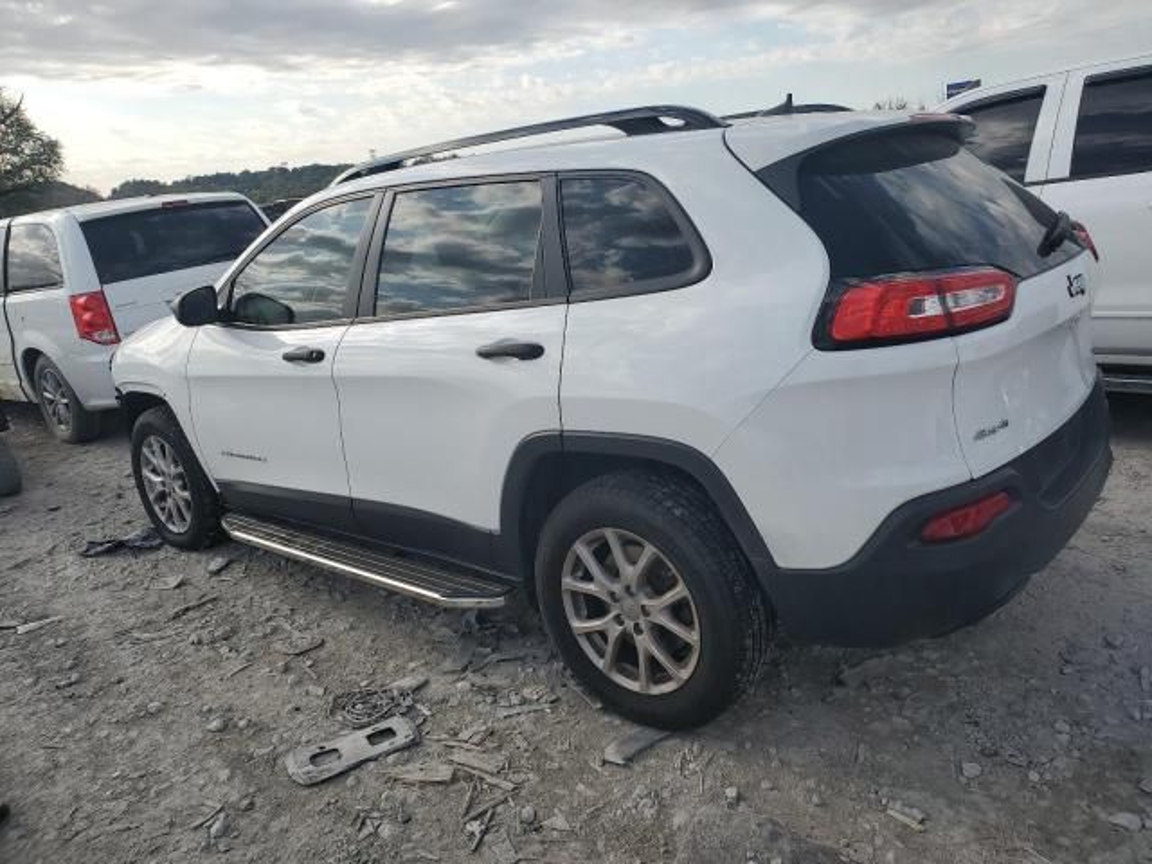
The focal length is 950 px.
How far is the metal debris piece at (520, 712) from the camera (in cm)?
322.9
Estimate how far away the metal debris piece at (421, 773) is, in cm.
293.4
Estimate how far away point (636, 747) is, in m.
2.963
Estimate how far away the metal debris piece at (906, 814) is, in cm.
254.5
